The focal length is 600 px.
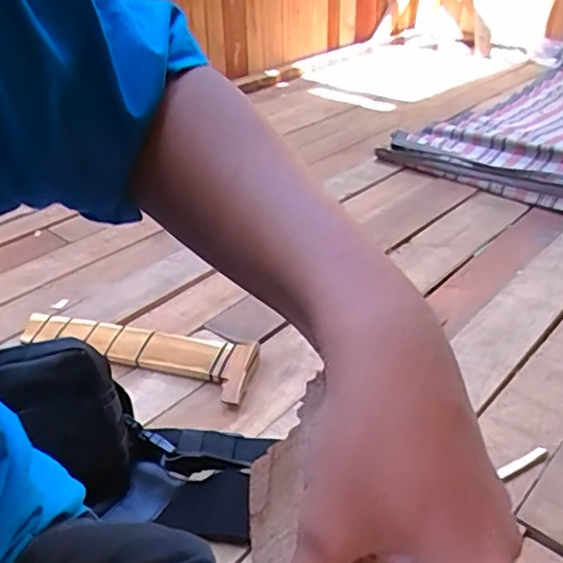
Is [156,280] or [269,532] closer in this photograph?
[269,532]

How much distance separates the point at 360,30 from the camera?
2327 mm

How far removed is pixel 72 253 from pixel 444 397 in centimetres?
90.7

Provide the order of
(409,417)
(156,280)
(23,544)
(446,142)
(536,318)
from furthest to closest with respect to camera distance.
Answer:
(446,142) → (156,280) → (536,318) → (23,544) → (409,417)

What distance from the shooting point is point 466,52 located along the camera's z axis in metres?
1.83

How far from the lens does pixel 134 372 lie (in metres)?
0.76

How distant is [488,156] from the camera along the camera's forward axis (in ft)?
4.13

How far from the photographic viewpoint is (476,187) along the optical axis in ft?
3.79

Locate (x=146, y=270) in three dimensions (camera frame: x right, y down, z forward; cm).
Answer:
(-21.5, -1.7, 95.2)

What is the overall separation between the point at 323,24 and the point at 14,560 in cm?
218.3

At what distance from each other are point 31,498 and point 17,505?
0.057 feet

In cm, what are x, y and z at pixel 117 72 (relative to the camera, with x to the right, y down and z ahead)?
(-7.4, -9.4, 27.1)

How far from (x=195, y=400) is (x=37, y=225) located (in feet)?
1.90

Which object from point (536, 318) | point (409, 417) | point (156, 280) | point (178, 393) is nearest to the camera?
point (409, 417)

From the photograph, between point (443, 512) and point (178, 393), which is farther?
point (178, 393)

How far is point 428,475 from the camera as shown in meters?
0.19

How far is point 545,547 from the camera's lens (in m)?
0.55

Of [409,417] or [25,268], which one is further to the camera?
[25,268]

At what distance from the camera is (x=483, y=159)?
126.7cm

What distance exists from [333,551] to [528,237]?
3.046ft

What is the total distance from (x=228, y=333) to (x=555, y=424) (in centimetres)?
42.1

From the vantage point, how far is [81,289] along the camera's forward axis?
3.087ft

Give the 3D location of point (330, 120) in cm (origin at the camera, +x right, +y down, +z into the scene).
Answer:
(12.6, -41.1, 153.3)
